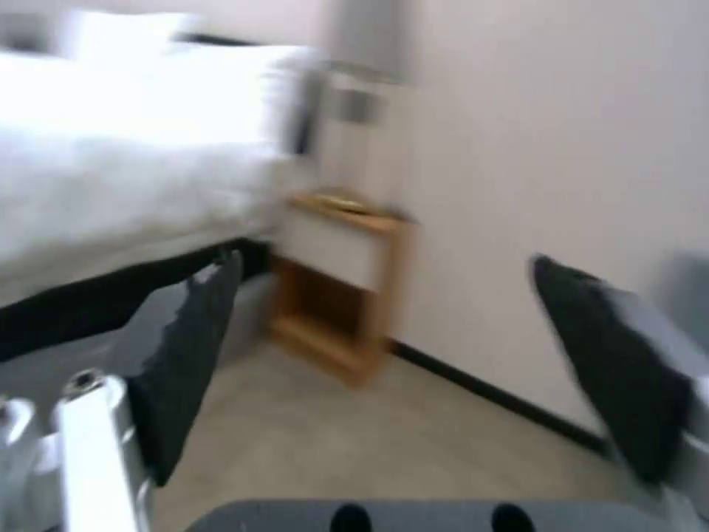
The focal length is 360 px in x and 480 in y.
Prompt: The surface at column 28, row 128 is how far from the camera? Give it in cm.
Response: 64

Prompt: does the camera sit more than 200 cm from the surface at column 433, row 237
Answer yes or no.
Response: No.

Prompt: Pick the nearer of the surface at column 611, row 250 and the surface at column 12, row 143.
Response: surface at column 12, row 143

